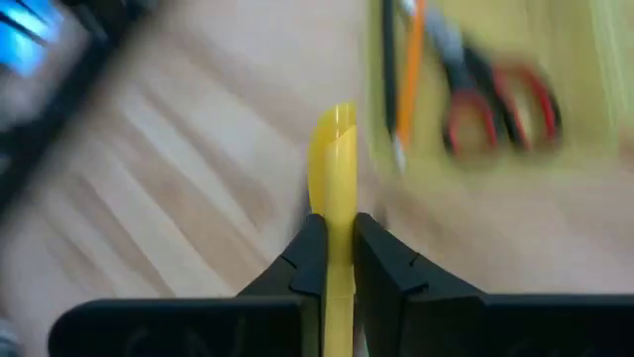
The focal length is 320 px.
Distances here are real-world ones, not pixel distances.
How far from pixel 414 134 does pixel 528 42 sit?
10.3 cm

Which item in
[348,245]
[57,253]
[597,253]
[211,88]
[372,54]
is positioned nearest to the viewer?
[348,245]

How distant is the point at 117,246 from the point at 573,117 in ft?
1.343

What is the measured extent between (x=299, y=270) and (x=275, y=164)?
221 millimetres

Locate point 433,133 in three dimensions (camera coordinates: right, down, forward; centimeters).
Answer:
(8.9, -3.5, 24.3)

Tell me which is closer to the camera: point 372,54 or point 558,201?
point 558,201

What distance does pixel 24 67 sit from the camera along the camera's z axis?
417mm

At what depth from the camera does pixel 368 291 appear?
0.081 m

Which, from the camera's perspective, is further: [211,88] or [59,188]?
[59,188]

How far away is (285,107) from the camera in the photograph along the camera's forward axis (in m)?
0.291

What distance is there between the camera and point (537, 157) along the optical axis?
0.216 metres

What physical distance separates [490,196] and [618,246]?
0.074 metres

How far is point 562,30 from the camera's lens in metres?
0.226

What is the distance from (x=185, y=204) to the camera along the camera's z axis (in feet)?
1.014

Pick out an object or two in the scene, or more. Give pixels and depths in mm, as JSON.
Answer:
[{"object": "yellow pen", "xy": [336, 164], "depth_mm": 102}, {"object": "scissors", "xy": [494, 104], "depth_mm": 223}]

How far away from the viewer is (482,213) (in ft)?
0.727

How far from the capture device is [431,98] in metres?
0.248

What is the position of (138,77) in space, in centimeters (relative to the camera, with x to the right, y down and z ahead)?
(-20.3, -11.6, 36.6)
